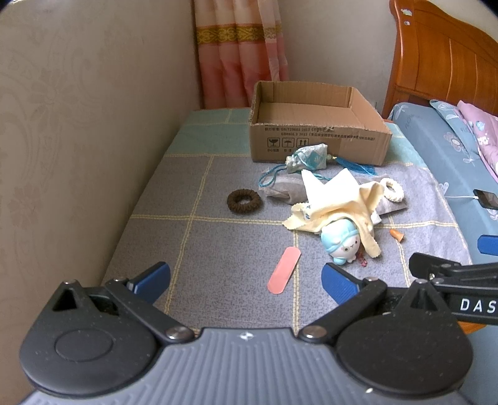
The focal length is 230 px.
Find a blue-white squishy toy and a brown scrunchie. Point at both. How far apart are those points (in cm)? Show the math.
Blue-white squishy toy: pixel (339, 236), depth ≈ 24.6 cm
Brown scrunchie: pixel (241, 194), depth ≈ 34.1 cm
Difference in the image plane ≈ 12.4 cm
Depth difference = 34.1 - 24.6 = 9.5 cm
Distance = √(difference in the image plane² + depth difference²) = √(12.4² + 9.5²) = 15.6 cm
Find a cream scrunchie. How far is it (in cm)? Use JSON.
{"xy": [395, 196], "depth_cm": 29.8}
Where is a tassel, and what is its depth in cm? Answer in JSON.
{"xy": [367, 169], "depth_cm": 37.8}
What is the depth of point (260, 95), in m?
0.534
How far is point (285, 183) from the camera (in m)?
0.330
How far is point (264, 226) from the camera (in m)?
0.315
